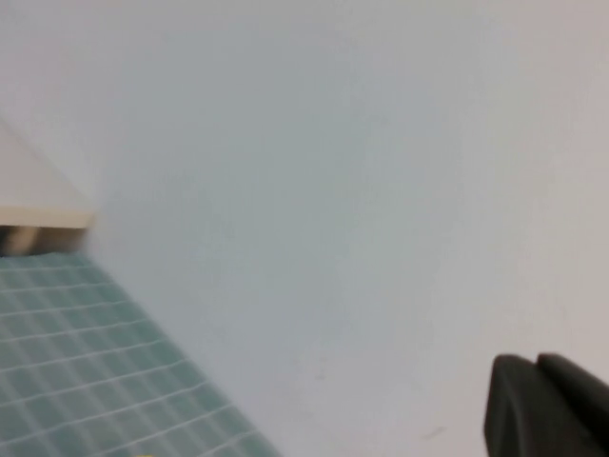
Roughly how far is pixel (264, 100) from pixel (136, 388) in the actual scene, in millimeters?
Roughly 356 mm.
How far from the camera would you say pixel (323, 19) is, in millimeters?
It's roughly 611 mm from the lens.
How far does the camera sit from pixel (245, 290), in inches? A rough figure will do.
About 27 in from the camera.
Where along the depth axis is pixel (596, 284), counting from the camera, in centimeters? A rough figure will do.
Estimated at 49 cm.
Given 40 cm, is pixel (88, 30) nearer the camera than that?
no
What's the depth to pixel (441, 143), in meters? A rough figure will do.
Maybe 0.55 m.
